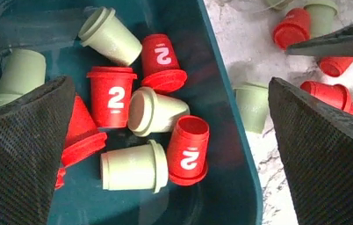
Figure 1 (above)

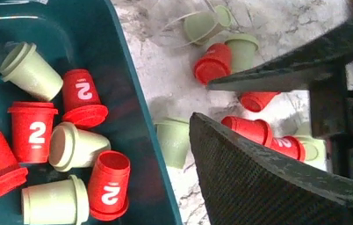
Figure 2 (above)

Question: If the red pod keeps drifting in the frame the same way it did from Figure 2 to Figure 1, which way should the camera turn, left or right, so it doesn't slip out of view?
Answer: right

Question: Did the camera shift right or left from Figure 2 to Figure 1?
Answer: left

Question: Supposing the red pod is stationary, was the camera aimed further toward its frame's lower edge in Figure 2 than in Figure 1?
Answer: no

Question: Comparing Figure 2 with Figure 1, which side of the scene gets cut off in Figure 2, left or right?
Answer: left

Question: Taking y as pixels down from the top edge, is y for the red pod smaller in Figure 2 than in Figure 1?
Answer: no

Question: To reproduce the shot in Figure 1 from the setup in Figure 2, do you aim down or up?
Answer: down

